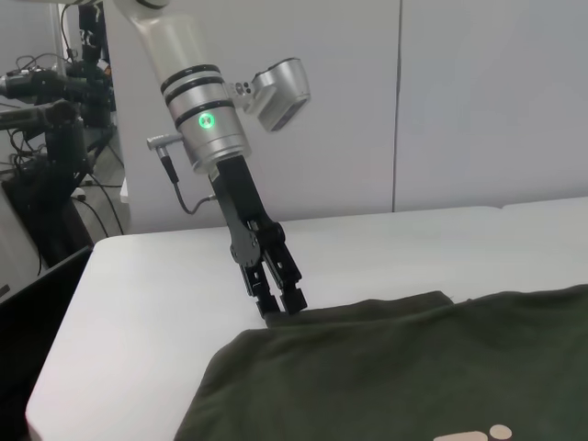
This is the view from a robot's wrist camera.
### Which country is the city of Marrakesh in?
Marrakesh is in Morocco.

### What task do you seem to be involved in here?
It looks like handling a piece of fabric on a table, perhaps to fold or straighten it.

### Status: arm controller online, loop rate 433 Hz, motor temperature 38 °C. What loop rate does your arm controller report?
433 Hz

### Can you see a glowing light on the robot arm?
Yes, there is a small glowing light on the arm.

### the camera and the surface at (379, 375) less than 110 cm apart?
Yes.

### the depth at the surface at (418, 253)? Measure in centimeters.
69.1

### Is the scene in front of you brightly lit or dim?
The scene is brightly lit.

